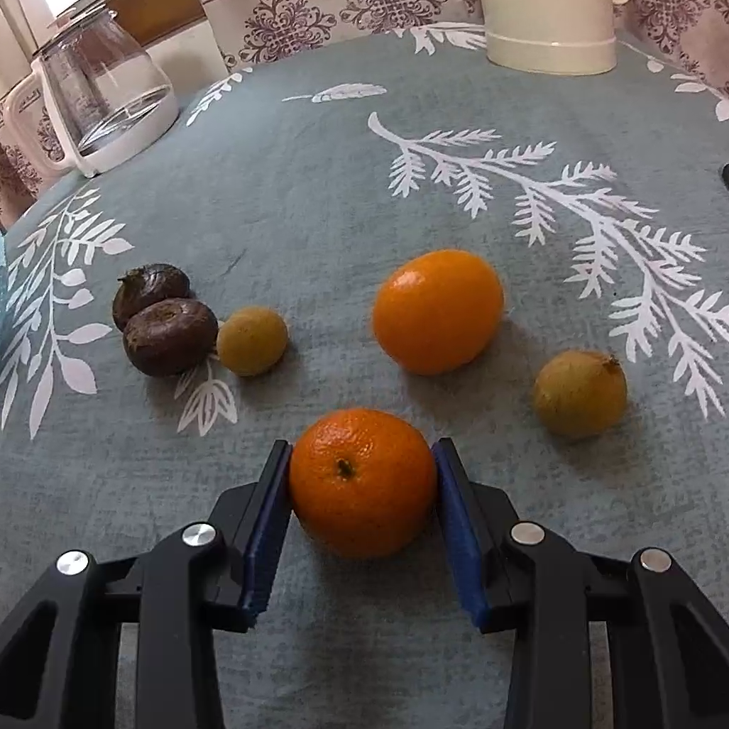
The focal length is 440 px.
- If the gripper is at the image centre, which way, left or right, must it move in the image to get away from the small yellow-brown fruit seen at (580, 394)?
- Left.
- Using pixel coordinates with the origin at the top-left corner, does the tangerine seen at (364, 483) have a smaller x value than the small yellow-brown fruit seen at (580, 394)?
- Yes.
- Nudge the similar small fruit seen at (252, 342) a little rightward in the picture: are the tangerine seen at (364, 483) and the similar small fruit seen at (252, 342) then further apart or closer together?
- Closer together.
